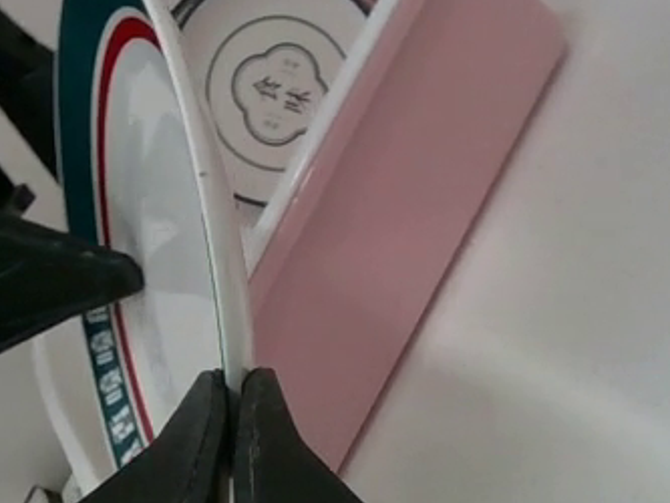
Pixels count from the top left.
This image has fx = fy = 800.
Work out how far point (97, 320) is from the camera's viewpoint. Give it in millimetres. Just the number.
269
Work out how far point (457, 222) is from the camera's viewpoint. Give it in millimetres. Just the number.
513
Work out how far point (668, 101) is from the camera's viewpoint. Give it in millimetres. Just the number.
454
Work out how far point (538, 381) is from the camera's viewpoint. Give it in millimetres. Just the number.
437
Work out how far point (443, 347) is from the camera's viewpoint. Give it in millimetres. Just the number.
503
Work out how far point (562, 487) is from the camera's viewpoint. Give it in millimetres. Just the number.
398
